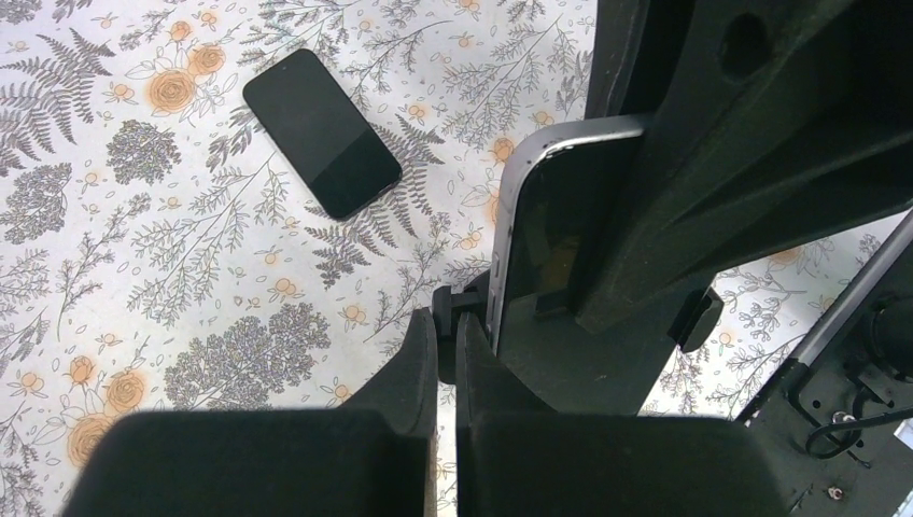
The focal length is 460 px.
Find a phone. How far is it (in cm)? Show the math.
Location: (343, 162)
Edge pixels: (287, 158), (356, 108)
Span in pixels = sqrt((356 - 287)^2 + (158 - 108)^2) = 85 px
Actual span: about 7.1 cm
Distance = focal length * actual span / span in pixels = 460 * 7.1 / 85 = 38.4 cm
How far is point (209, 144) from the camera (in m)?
0.39
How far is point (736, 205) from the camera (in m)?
0.10
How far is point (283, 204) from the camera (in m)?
0.38
